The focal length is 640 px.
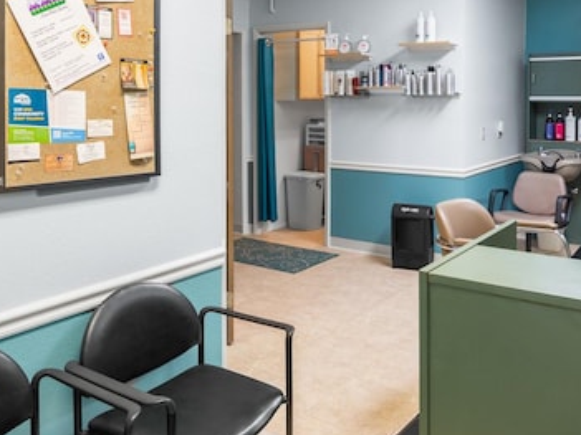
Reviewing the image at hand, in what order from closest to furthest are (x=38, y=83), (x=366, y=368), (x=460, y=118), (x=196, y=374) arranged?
1. (x=38, y=83)
2. (x=196, y=374)
3. (x=366, y=368)
4. (x=460, y=118)

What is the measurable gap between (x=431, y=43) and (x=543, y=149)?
1927 millimetres

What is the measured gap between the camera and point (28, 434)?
6.33 ft

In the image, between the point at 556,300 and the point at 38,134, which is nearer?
the point at 556,300

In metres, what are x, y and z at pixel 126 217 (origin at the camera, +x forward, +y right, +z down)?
(2.16, -0.53, 0.00)

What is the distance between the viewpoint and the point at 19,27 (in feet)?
5.83

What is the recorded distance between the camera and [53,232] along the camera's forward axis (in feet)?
6.41

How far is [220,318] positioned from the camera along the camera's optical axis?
2576 millimetres

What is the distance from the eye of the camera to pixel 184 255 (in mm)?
2375

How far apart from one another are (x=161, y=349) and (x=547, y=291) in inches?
52.8

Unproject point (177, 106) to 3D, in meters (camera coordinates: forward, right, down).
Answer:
(2.28, -0.39, -0.39)

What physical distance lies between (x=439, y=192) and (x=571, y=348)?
14.6ft

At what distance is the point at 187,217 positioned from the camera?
2.38m

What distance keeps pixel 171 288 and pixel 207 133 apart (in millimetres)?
603

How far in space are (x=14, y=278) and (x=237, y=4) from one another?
5270mm

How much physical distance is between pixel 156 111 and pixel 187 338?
77cm

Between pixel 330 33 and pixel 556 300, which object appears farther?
pixel 330 33

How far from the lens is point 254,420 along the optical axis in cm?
190

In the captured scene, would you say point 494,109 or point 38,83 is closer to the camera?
point 38,83

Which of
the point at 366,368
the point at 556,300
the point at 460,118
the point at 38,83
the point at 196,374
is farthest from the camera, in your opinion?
the point at 460,118

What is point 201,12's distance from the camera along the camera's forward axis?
2330mm

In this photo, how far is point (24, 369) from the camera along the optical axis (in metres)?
1.89

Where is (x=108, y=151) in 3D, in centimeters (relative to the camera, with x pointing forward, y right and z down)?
(204, -56, -21)
